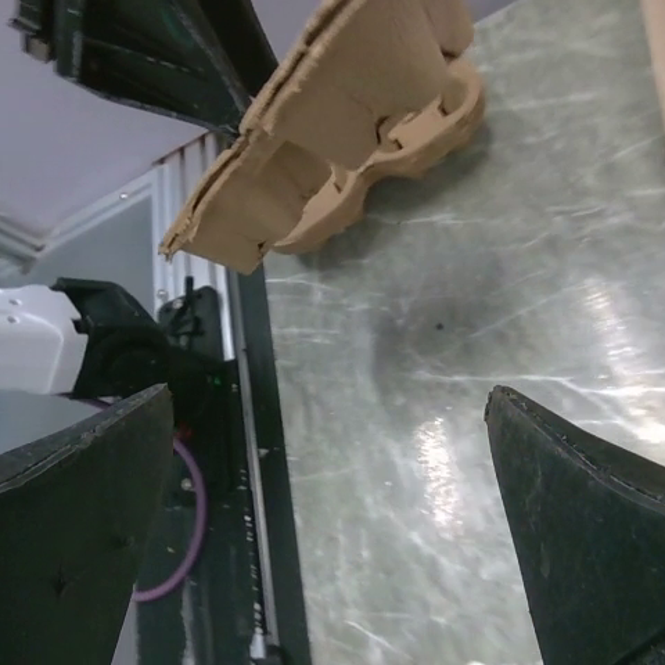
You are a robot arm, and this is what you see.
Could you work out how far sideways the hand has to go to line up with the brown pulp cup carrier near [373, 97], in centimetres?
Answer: Right: 1.3 centimetres.
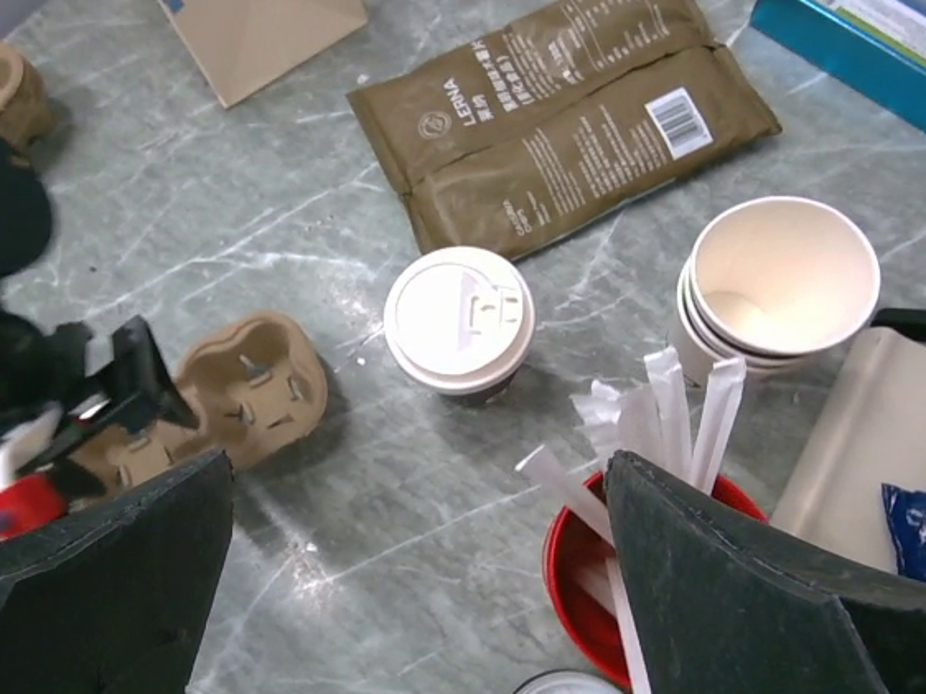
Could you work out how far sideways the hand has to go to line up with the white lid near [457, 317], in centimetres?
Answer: Right: 1.2 centimetres.
